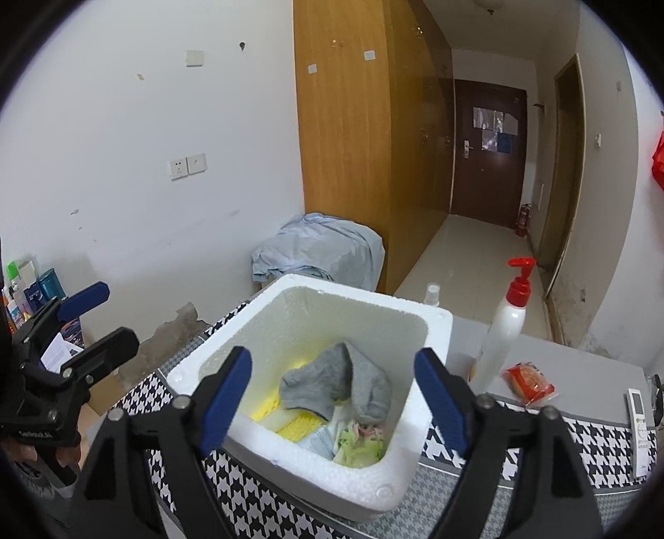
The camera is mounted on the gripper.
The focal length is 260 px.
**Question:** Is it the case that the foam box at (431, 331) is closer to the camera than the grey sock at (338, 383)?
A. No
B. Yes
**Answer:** B. Yes

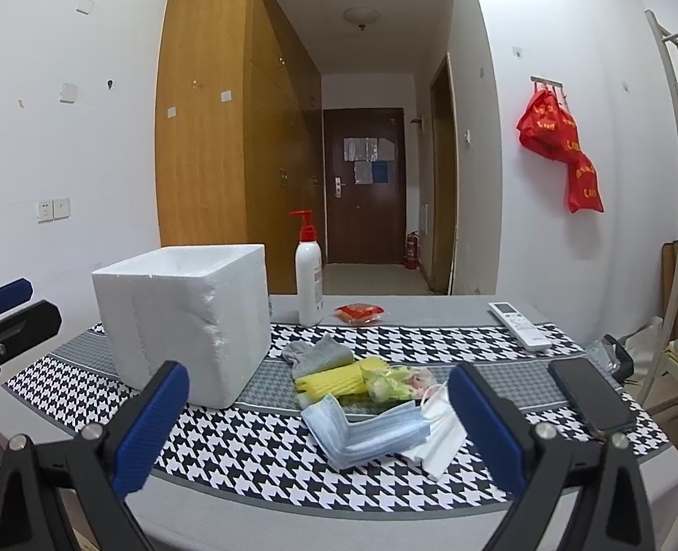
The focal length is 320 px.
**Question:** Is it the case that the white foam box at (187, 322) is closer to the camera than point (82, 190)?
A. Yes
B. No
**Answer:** A. Yes

